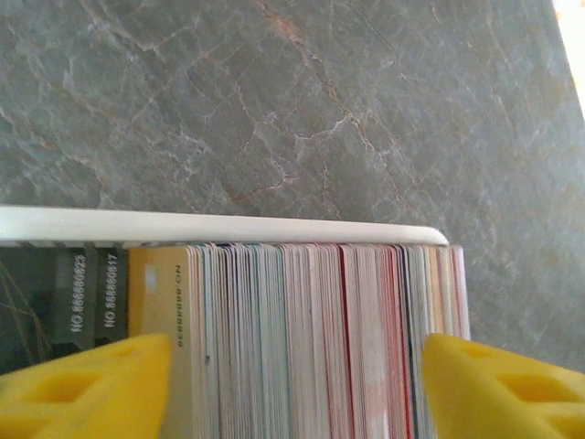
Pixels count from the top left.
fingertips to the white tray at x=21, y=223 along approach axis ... 18 mm.
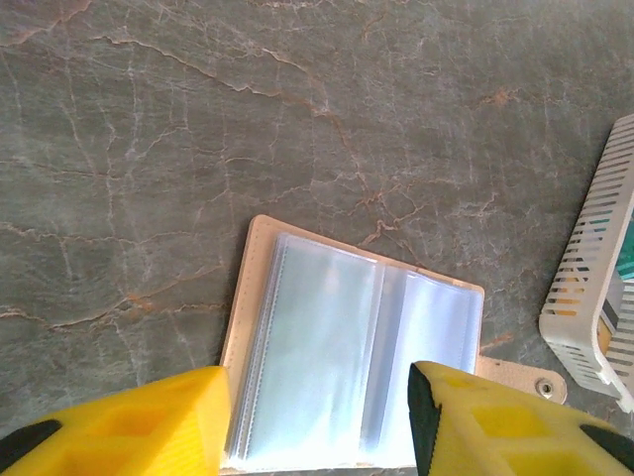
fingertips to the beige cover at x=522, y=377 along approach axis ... 129 mm.
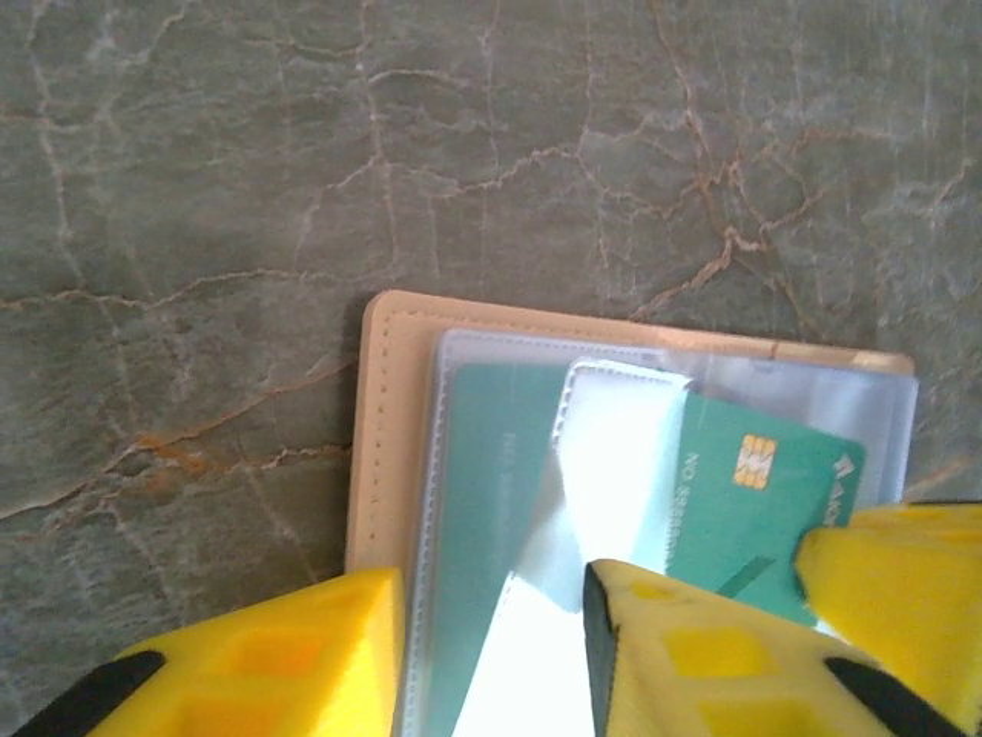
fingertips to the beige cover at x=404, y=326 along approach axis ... 27 mm.
